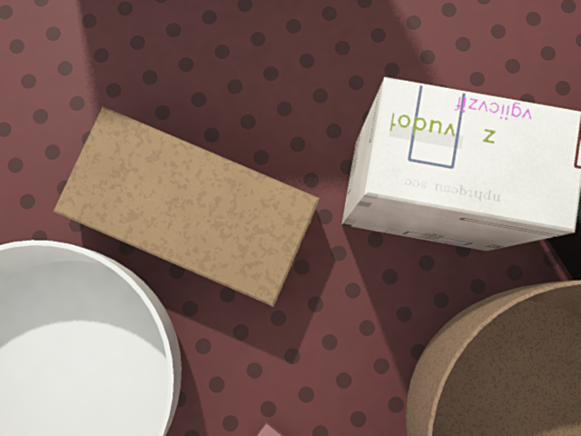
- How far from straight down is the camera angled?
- 6°
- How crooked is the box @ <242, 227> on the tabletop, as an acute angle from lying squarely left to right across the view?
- 23°
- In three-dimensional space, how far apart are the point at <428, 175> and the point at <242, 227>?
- 3 inches
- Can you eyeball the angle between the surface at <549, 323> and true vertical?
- 90°
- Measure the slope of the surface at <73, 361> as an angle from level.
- 0°
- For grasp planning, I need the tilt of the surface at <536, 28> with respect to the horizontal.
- 0°
